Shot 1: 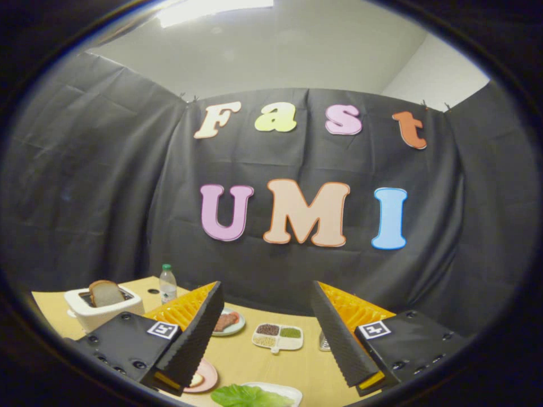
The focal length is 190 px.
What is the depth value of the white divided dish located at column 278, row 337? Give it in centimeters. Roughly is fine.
43 centimeters
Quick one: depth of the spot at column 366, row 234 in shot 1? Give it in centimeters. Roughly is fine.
71 centimeters
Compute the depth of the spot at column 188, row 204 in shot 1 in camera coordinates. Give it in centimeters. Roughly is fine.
92 centimeters
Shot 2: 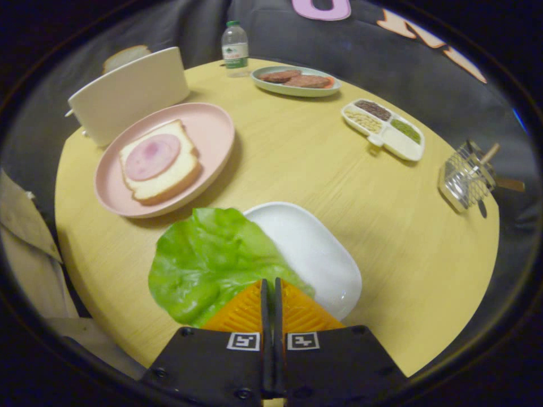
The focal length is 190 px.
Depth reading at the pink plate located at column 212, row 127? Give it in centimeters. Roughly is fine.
23 centimeters
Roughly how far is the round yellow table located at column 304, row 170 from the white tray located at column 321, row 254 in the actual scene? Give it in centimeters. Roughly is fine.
12 centimeters
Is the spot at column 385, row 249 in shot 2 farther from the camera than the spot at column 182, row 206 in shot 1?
no
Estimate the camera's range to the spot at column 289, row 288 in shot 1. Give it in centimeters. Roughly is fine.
74 centimeters
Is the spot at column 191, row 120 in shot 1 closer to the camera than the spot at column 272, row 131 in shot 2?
no
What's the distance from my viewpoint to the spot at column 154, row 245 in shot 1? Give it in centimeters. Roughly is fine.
89 centimeters
